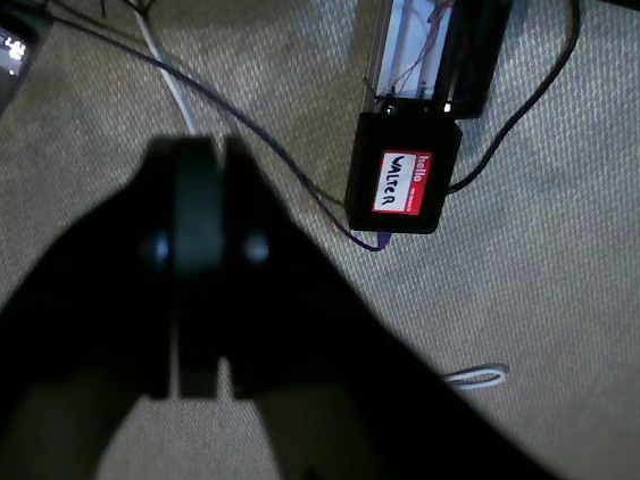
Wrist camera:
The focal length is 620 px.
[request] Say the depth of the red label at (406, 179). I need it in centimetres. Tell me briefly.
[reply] About 66.8 cm from the camera.
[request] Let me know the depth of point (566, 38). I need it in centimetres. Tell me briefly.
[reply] 70.6 cm from the camera.
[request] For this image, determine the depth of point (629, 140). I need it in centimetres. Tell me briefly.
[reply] Roughly 79.0 cm.
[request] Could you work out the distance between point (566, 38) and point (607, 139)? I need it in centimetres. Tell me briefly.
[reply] Straight line: 14.4 cm.
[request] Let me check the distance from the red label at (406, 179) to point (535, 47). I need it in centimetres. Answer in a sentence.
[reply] My estimate is 20.5 cm.
